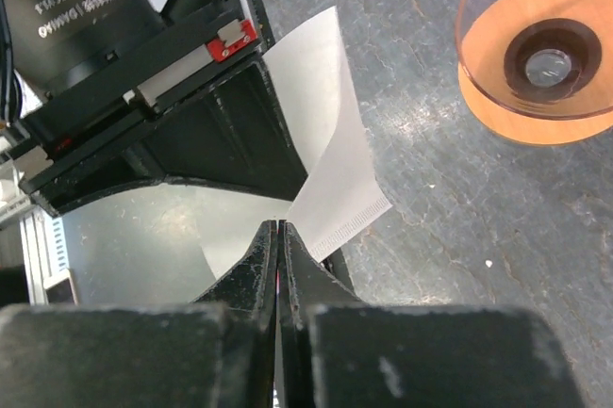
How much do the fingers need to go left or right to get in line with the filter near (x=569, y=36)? 205 mm to the right.
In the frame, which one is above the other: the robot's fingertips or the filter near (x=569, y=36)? The filter near (x=569, y=36).
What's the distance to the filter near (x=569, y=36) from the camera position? 284 mm.
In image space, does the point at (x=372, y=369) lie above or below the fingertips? Below.
